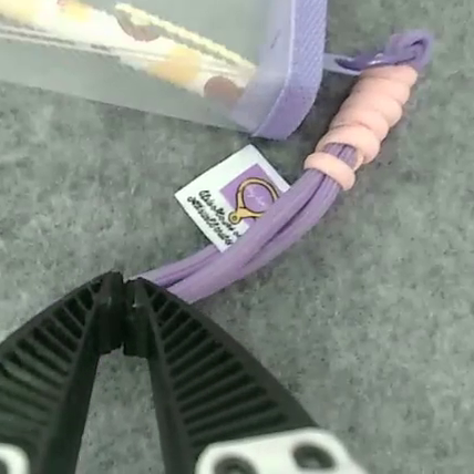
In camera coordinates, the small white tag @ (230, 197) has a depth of 14.7 cm.
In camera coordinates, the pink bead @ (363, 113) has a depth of 14.5 cm.
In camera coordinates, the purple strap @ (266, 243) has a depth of 13.9 cm.
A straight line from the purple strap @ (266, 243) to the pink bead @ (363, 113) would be 4.7 cm long.
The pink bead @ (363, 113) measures 1.5 cm across.
